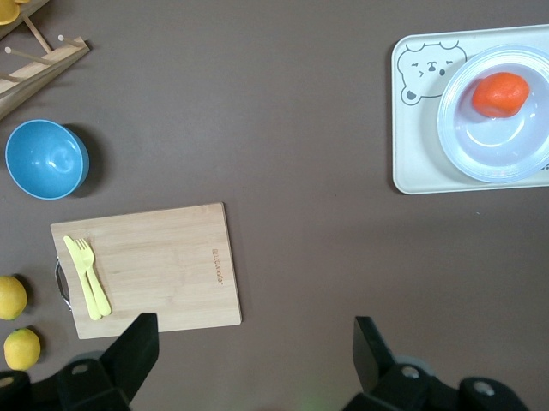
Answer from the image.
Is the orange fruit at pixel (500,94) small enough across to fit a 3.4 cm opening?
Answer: No.
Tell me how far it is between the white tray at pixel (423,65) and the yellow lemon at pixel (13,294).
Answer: approx 85 cm
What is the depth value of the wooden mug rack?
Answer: The wooden mug rack sits about 56 cm away.
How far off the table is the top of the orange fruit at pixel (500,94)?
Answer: Its top is 5 cm up.
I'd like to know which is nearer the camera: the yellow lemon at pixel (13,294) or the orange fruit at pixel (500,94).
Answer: Should be the orange fruit.
